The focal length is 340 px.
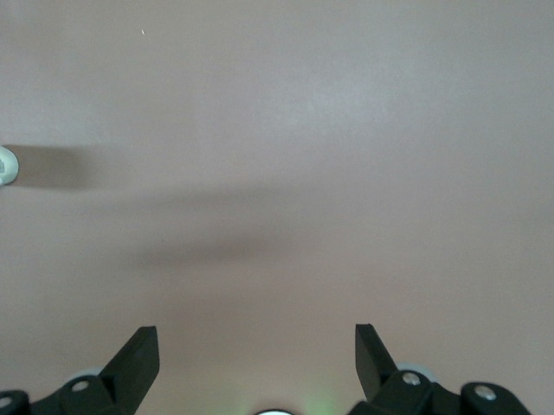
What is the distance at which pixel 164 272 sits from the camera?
2.131 feet

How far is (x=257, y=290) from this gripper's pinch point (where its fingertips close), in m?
0.501

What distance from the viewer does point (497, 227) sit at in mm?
621

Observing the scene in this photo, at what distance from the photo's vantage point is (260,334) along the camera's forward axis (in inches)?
26.52

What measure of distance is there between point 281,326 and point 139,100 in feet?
1.641

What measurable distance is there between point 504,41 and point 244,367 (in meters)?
0.770

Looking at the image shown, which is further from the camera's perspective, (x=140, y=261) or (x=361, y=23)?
(x=140, y=261)

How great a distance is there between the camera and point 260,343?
678mm

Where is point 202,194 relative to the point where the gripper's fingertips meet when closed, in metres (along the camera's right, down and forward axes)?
(-0.130, -0.085, 0.454)

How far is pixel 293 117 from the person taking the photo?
1.924 ft

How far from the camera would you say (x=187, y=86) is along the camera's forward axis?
1.896 feet

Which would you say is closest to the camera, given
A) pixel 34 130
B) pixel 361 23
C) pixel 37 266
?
pixel 361 23

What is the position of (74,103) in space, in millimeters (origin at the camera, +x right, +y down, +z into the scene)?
(-360, -186, 585)

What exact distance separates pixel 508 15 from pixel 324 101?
0.330 metres

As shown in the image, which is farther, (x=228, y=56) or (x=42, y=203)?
(x=42, y=203)

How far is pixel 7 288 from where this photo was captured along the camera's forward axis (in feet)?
2.162

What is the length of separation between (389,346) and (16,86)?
0.849 m

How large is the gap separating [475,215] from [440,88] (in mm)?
241

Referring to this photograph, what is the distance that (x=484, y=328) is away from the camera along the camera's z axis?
2.175 ft

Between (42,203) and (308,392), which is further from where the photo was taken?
(308,392)

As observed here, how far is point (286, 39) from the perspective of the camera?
561 mm

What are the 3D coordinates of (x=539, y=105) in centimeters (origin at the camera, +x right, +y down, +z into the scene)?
(45.2, -17.9, 57.6)

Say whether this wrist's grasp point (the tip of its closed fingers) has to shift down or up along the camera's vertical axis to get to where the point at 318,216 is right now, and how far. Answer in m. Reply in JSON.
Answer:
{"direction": "up", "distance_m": 0.045}

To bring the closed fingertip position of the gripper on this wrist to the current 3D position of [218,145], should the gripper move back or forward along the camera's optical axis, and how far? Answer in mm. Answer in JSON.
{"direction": "forward", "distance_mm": 435}

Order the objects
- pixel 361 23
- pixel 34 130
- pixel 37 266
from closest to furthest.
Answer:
pixel 361 23
pixel 34 130
pixel 37 266

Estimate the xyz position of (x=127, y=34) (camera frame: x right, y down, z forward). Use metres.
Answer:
(-0.256, -0.296, 0.562)

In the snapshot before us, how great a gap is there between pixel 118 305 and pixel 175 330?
12.4cm
